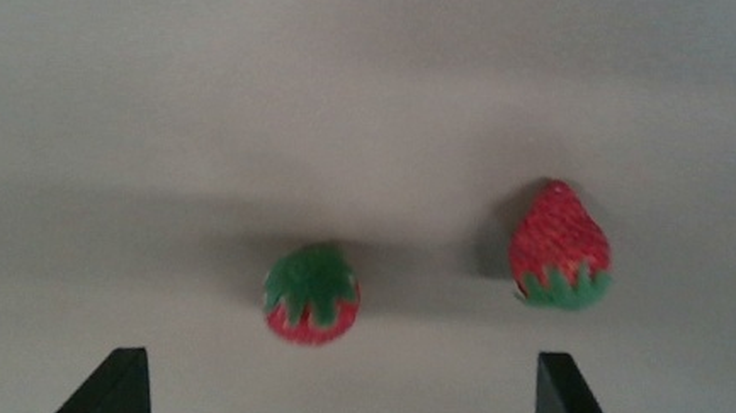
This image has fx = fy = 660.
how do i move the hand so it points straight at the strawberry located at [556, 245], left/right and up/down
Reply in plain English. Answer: You'd go 59 millimeters to the right and 20 millimeters up.
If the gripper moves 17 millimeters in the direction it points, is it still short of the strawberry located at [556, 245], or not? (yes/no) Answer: yes
